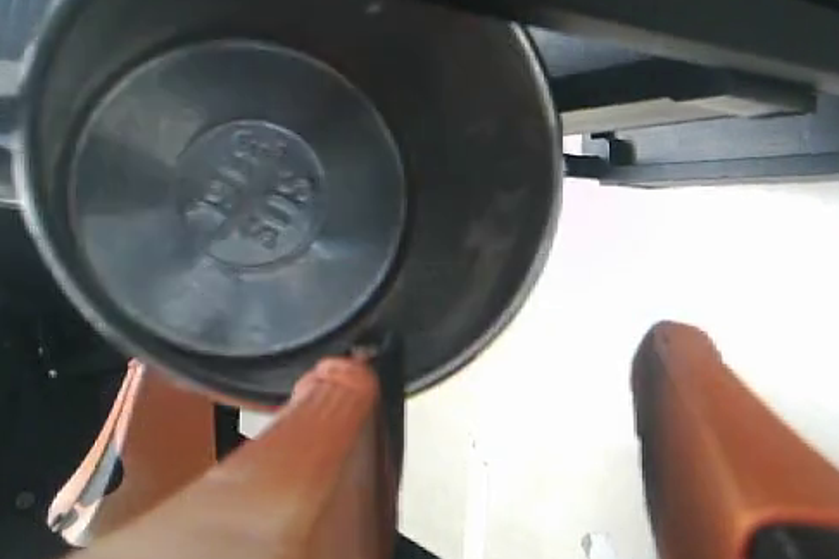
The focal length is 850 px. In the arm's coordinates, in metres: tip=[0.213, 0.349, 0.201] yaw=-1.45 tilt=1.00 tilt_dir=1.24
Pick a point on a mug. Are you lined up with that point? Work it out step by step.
Mug: pixel (244, 199)
Spot straight below the gripper: right of the picture
Error right in the picture ≈ -0.047 m
Error up in the picture ≈ 0.026 m
Picture right, in the arm's axes = (cos(yaw), sin(yaw)) = (cos(-1.45), sin(-1.45)) = (0.121, -0.993)
Picture up, in the arm's axes = (-sin(yaw), cos(yaw)) = (0.993, 0.121)
Move = error right × picture right + error up × picture up = -0.047 × (0.121, -0.993) + 0.026 × (0.993, 0.121) = (0.020, 0.050) m
New position = tip + move = (0.213, 0.349) + (0.020, 0.050) = (0.233, 0.399) m
Distance to move = √(0.020² + 0.050²) = 0.054 m
Lined up (within 0.02 m)? 0.054 ≥ 0.02, so no
